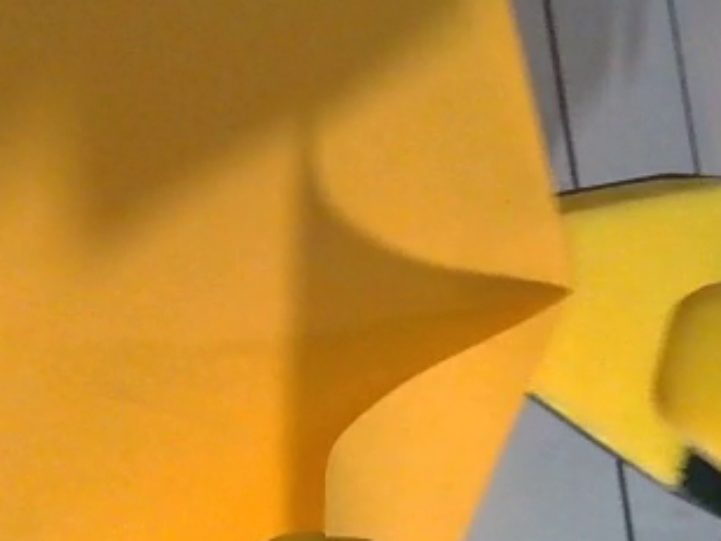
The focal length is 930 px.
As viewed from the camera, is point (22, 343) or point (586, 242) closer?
point (22, 343)

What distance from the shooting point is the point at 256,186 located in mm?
135

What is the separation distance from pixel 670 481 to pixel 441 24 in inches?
3.73

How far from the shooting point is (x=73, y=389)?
0.398 feet

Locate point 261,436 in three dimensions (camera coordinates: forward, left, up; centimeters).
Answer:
(13.3, 1.4, -2.4)

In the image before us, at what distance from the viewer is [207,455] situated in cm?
12.9

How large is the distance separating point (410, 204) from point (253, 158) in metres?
0.03

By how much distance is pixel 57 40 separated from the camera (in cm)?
12.3

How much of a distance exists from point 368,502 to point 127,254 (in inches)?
1.97

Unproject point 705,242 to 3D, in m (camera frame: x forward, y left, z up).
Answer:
(0.170, -0.062, 0.005)

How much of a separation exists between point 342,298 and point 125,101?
0.04 metres

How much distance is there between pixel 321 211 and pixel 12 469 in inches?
2.22

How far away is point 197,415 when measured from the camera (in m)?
0.13

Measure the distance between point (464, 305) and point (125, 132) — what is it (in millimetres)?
59

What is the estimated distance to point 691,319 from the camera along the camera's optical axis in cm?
10.3

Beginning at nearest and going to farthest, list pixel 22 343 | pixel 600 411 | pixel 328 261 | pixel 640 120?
pixel 22 343
pixel 328 261
pixel 600 411
pixel 640 120

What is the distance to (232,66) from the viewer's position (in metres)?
0.13

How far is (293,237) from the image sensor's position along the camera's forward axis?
0.14m

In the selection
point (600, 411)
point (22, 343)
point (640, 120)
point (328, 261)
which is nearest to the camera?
point (22, 343)

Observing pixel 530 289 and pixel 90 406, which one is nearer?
pixel 90 406

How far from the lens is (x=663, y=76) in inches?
12.74

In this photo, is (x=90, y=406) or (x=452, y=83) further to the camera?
(x=452, y=83)

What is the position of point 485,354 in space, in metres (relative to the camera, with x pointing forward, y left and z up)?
(0.147, -0.019, -0.013)
